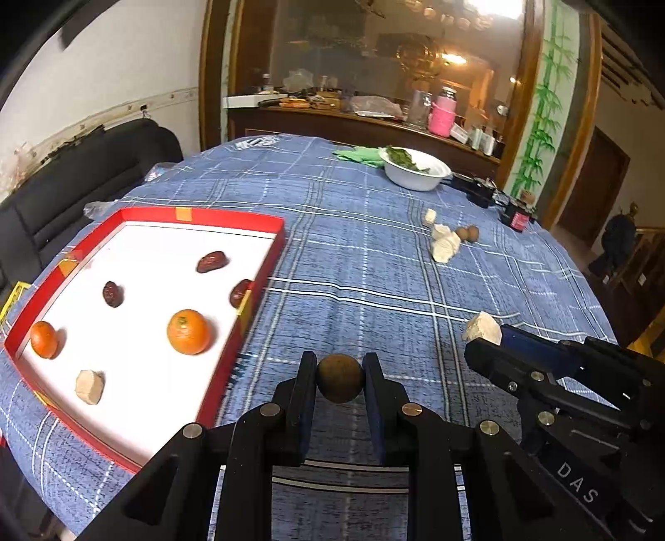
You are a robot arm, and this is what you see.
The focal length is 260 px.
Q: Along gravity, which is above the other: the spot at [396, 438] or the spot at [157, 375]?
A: The spot at [396, 438].
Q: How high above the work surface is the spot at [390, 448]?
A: Around 3.2 inches.
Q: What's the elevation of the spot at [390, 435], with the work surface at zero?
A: Around 3.2 inches.
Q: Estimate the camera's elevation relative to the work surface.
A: Around 6.3 inches.
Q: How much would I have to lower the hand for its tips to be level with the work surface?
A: Around 1.7 inches.
